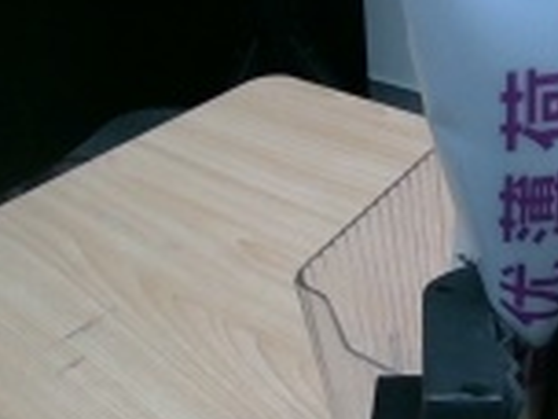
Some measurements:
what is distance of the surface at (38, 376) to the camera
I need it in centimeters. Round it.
41 cm
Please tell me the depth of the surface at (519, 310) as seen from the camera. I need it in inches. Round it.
3 in
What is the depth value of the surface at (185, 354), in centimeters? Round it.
40 cm
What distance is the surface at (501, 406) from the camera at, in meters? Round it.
0.07 m
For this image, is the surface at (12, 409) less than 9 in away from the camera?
No
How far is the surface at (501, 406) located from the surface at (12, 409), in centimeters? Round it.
36 cm
